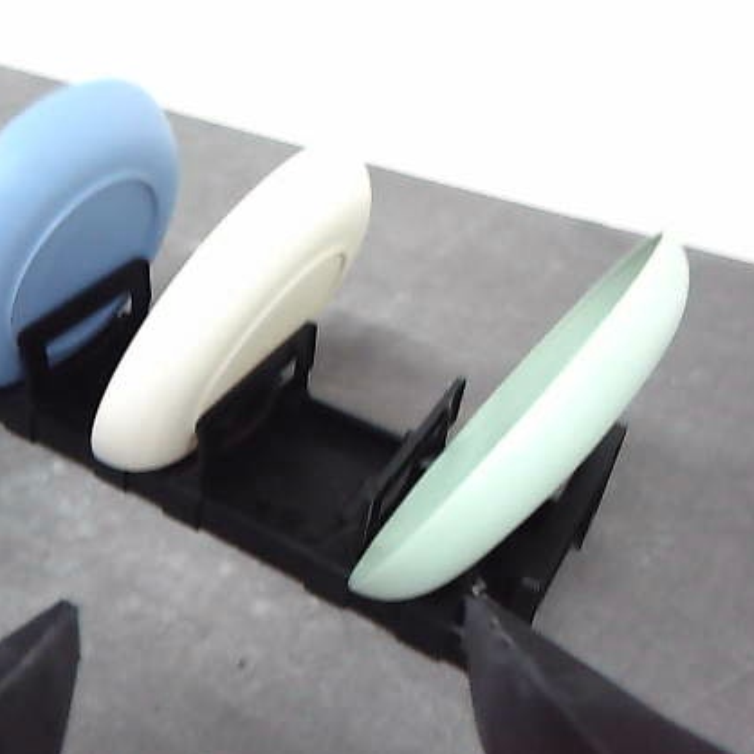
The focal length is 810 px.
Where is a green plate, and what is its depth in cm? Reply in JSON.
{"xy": [527, 424], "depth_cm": 26.5}
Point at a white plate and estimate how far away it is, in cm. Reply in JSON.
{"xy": [240, 307], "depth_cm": 33.7}
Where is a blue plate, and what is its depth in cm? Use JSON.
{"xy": [42, 224], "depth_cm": 39.9}
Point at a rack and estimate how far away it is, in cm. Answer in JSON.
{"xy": [293, 477], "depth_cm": 46.5}
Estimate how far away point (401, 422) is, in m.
0.510
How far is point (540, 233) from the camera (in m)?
0.687
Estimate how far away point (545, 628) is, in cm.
39.6
